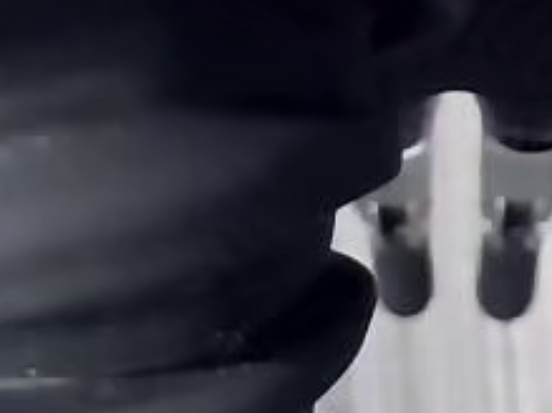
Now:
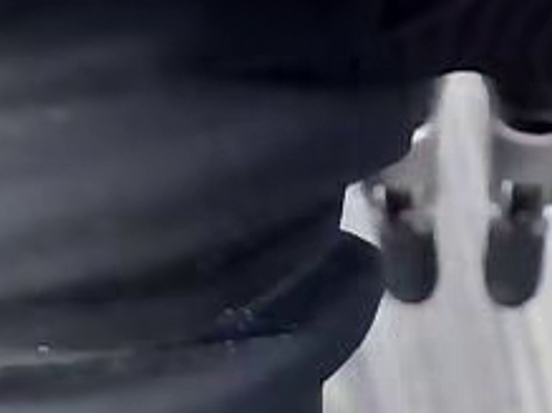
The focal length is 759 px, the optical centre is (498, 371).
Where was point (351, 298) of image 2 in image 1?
on the gripper
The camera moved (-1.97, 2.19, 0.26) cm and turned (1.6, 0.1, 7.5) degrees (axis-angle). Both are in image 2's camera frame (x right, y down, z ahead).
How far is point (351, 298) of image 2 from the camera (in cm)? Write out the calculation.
Same point in image 1: it moves with the camera, so can't triangulate
Estimated depth ≈ 6.8 cm
